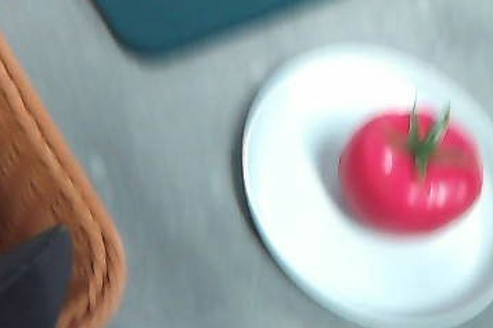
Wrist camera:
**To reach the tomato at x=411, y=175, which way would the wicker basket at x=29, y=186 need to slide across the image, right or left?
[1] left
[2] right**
[2]

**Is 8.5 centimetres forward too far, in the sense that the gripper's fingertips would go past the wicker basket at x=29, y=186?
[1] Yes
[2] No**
[2]

